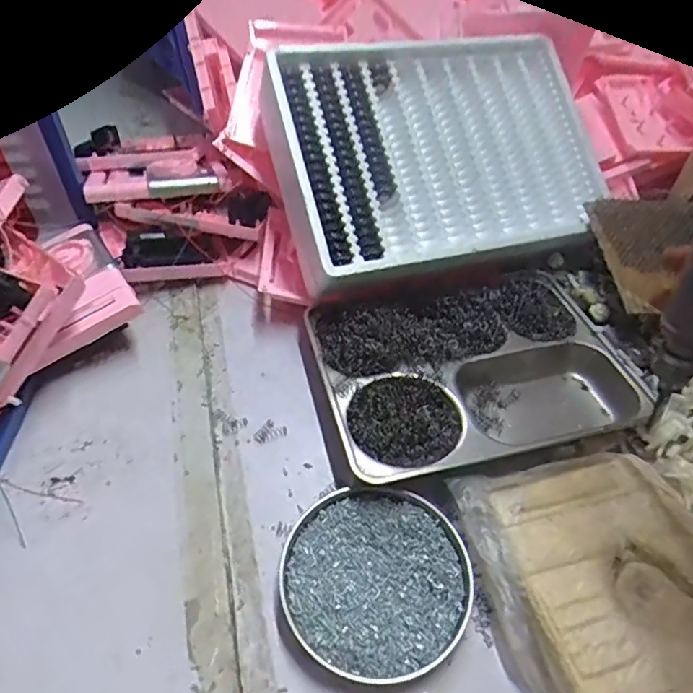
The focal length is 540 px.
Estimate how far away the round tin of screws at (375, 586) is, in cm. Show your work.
Opposite edges: (375, 488), (375, 685)
True size: about 14.6 cm
Size in pixels = 685 - 488 = 197 px
Depth = focal length * true size / size in pixels = 540 * 14.6 / 197 = 40.0 cm
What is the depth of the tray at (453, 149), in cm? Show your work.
Opposite edges: (277, 179), (580, 115)
True size: about 34.0 cm
Size in pixels = sqrt((580 - 277)^2 + (179 - 115)^2) = 310 px
Depth = focal length * true size / size in pixels = 540 * 34.0 / 310 = 59.2 cm
